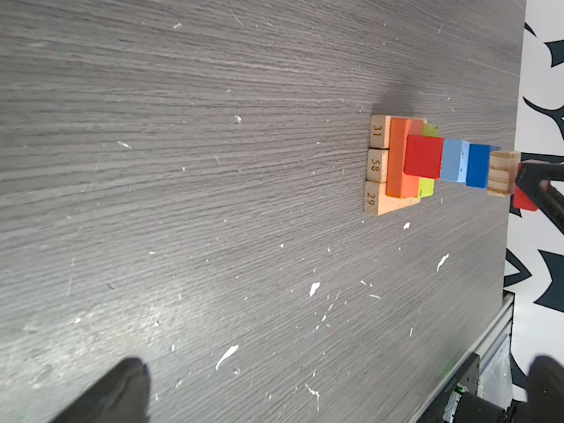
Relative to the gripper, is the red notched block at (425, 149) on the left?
nope
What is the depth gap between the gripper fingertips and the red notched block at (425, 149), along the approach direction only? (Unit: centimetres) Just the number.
20.6
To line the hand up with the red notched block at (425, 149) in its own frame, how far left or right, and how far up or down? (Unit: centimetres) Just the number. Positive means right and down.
(7.5, 4.0)
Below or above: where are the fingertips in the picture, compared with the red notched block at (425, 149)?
below
